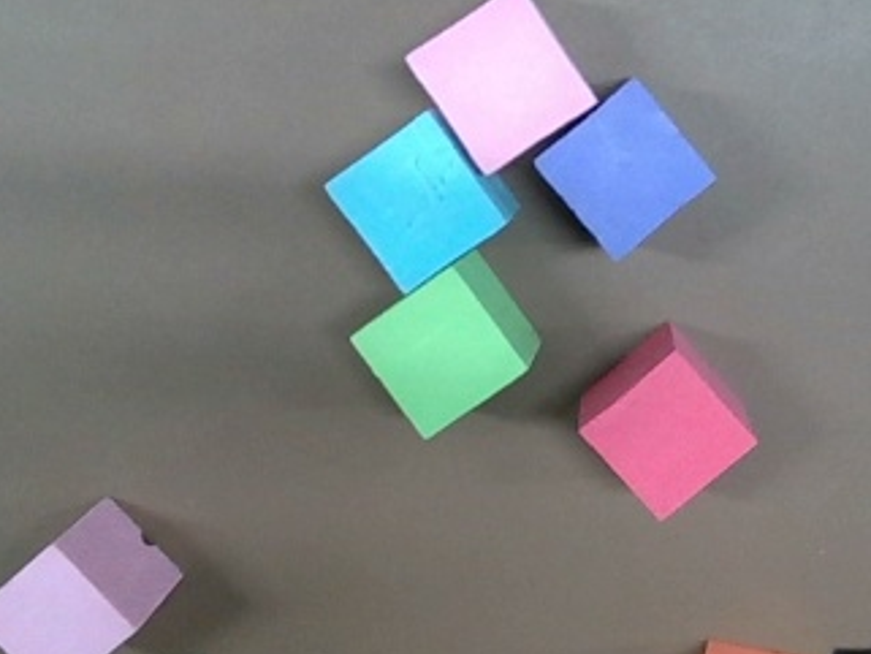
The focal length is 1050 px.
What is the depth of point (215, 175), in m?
0.527
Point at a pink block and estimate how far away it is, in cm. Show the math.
Position in the image: (500, 77)
Opposite edges: (462, 21), (541, 138)
Size in pixels = √((541 − 462)² + (138 − 21)²) = 141 px
Real size ≈ 6.0 cm
Distance = focal length × real size / size in pixels = 1050 × 6.0 / 141 = 44.7 cm
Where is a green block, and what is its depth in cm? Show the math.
Position in the image: (459, 340)
Opposite edges: (387, 389), (514, 300)
Size in pixels = √((514 − 387)² + (389 − 300)²) = 155 px
Real size ≈ 7.4 cm
Distance = focal length × real size / size in pixels = 1050 × 7.4 / 155 = 50.1 cm
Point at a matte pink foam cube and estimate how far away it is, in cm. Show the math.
Position in the image: (663, 416)
Opposite edges: (613, 470), (718, 375)
Size in pixels = √((718 − 613)² + (470 − 375)²) = 142 px
Real size ≈ 6.6 cm
Distance = focal length × real size / size in pixels = 1050 × 6.6 / 142 = 48.8 cm
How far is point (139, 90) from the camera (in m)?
0.520
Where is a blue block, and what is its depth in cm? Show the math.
Position in the image: (416, 199)
Opposite edges: (382, 144), (465, 254)
Size in pixels = √((465 − 382)² + (254 − 144)²) = 138 px
Real size ≈ 6.1 cm
Distance = focal length × real size / size in pixels = 1050 × 6.1 / 138 = 46.4 cm
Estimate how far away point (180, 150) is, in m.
0.525
